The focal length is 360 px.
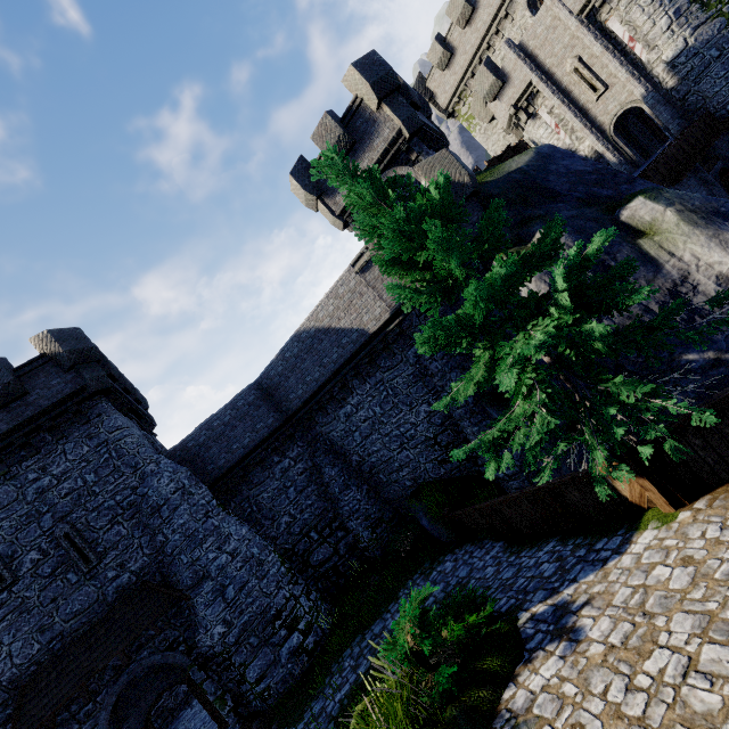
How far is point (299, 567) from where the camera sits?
18.1 m

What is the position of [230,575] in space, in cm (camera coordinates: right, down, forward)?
(-529, 836, 1441)

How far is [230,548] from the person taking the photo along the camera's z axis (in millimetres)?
14961

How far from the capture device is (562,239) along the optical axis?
11.4 metres

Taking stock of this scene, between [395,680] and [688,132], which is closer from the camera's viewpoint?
[395,680]

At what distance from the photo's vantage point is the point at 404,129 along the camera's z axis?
15477mm

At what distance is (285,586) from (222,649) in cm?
297

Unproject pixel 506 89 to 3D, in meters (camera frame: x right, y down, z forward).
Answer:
(9.23, -17.90, 23.72)

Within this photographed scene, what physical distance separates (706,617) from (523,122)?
29.3m

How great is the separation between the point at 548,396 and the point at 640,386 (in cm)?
141

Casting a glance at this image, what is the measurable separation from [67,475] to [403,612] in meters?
15.1

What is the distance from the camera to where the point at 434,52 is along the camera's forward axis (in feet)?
94.5

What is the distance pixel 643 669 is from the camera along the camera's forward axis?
162 inches

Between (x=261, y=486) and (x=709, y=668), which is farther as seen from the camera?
(x=261, y=486)

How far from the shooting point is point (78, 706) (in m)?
12.6

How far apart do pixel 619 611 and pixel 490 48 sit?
114 ft

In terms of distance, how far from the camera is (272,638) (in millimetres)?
14109

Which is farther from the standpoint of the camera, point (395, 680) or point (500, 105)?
point (500, 105)

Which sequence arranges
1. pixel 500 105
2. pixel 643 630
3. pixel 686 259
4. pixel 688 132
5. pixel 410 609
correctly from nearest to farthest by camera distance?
pixel 643 630
pixel 410 609
pixel 686 259
pixel 688 132
pixel 500 105

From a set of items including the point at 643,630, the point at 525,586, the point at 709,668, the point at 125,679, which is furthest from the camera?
the point at 125,679

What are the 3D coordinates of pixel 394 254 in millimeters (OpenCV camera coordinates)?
(680, -2476, 8211)

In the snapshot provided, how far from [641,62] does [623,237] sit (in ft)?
52.7

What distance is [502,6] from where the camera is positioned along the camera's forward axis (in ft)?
81.0
